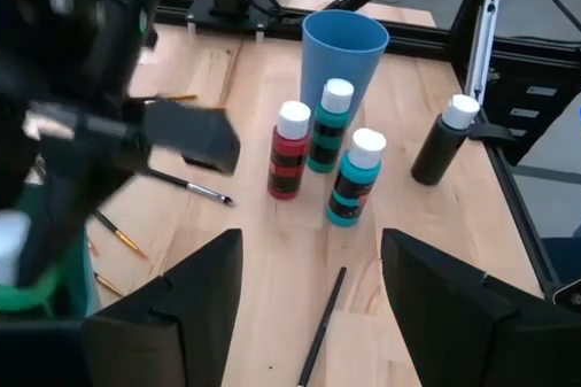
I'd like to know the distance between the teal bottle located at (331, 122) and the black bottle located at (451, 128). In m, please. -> roughly 0.115 metres
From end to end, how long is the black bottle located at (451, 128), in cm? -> roughly 10.1 centimetres
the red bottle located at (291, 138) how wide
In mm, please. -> roughly 31 millimetres
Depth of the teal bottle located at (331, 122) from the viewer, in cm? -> roughly 35.7 centimetres
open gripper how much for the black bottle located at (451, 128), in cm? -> roughly 3.2 centimetres
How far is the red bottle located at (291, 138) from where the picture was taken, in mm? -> roughly 318 millimetres
